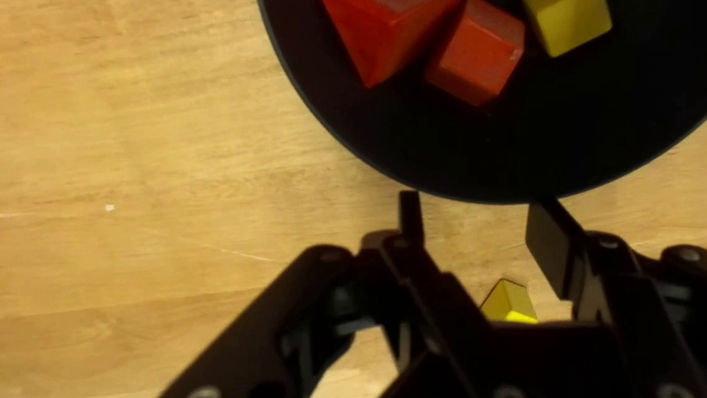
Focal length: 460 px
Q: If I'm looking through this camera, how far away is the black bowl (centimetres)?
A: Its depth is about 19.6 centimeters.
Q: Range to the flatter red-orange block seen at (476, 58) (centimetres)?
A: It's about 17.9 centimeters away.
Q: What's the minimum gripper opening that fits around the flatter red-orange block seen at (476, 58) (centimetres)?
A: It measures about 2.9 centimeters.
